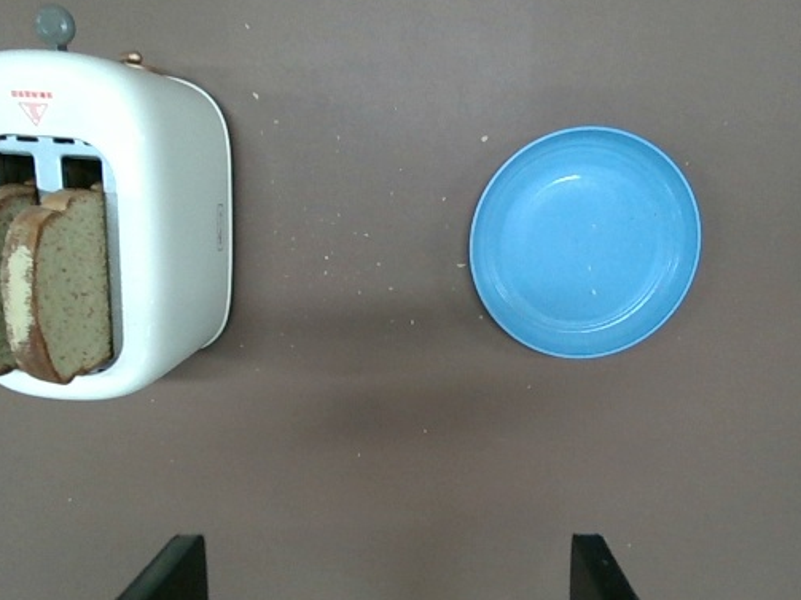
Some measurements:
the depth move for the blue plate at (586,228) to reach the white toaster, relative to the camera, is closer
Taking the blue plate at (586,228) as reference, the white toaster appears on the left side in the photo.
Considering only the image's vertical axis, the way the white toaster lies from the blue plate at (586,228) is up.
